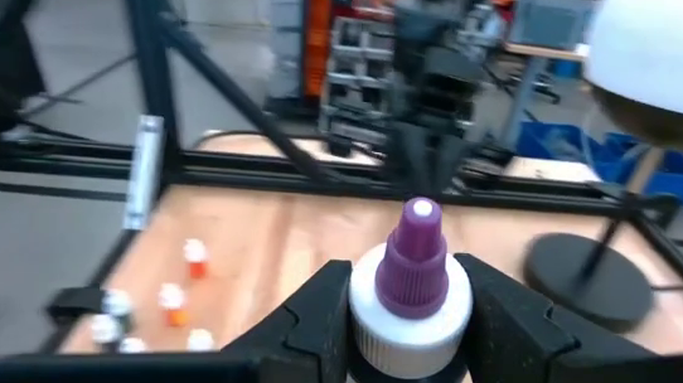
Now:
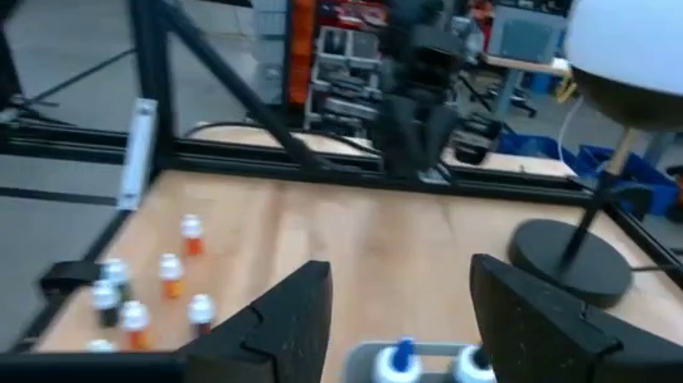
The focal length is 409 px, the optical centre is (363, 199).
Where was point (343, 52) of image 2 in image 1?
[359, 43]
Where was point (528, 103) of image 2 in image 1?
[552, 89]
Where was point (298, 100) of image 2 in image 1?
[314, 92]
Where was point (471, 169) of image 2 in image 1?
[486, 177]
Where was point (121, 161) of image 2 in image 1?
[128, 178]
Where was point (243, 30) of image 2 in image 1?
[261, 20]
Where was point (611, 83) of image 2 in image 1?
[633, 103]
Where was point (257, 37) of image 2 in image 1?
[273, 28]
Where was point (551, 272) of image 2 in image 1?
[565, 294]
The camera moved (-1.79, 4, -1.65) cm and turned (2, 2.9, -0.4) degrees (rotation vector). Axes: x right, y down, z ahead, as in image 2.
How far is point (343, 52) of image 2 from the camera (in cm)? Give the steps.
In image 1: (359, 43)
Lens distortion: small
Without the rotation = (359, 43) rotated by (-2, -2.9, 0.4) degrees = (339, 59)
Shift in y = 59 - 52 = 7 px, too small to triangulate
Estimated depth: about 207.9 cm
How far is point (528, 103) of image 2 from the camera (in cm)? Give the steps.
In image 1: (552, 89)
Lens distortion: small
Without the rotation = (552, 89) rotated by (-2, -2.9, 0.4) degrees = (527, 108)
Shift in y = 108 - 103 = 5 px, too small to triangulate
Estimated depth: about 371.8 cm
